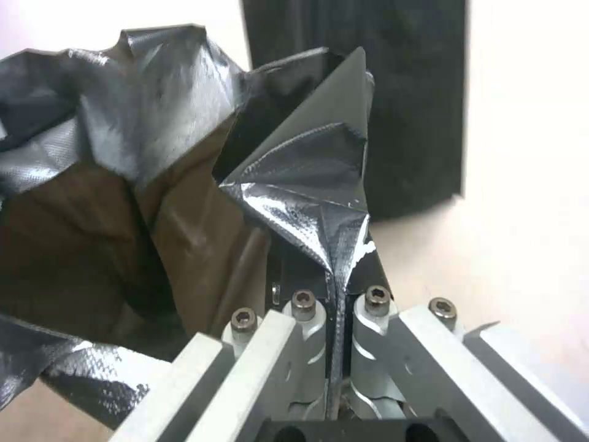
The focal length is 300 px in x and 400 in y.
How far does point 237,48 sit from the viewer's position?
46.7cm

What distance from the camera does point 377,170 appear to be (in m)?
0.441

